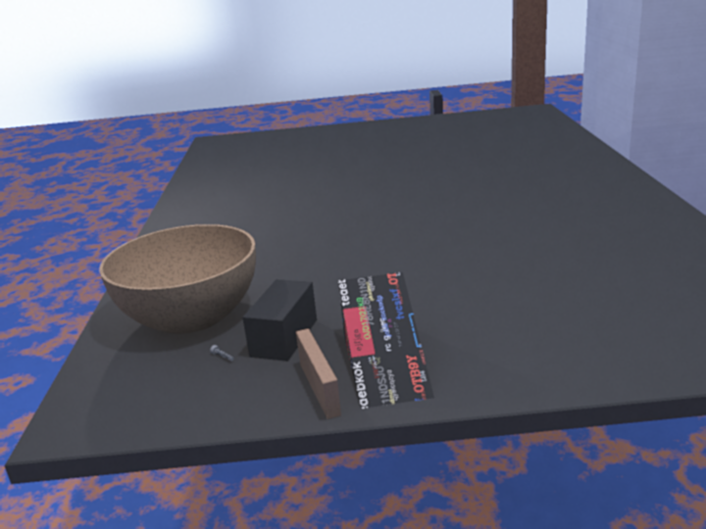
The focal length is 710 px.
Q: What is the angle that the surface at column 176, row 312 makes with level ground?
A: 71 degrees.
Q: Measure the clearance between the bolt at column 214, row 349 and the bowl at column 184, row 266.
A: 0.04 m.
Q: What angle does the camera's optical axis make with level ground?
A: 25 degrees.
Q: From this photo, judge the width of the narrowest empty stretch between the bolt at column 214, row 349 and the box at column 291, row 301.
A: 0.02 m.
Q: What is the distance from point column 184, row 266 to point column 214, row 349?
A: 0.21 m.
